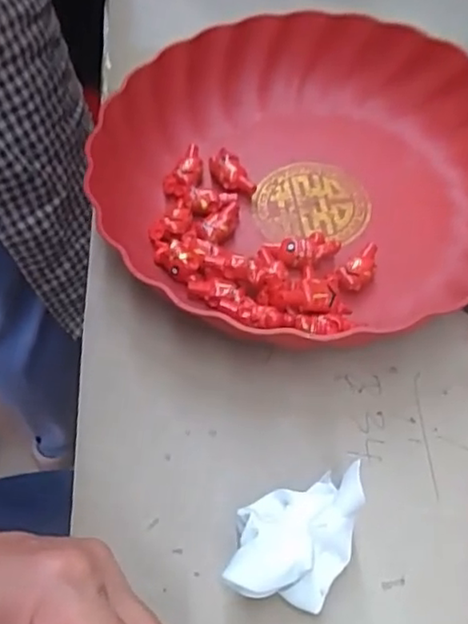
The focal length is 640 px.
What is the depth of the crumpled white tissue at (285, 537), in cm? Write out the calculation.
Endpoints: (354, 461), (317, 614)
True size ≈ 6.4 cm
Size in the image = √((354 - 317)² + (614 - 461)²) = 157 px
Distance from the camera = focal length · true size / size in the image = 640 · 6.4 / 157 = 26.1 cm
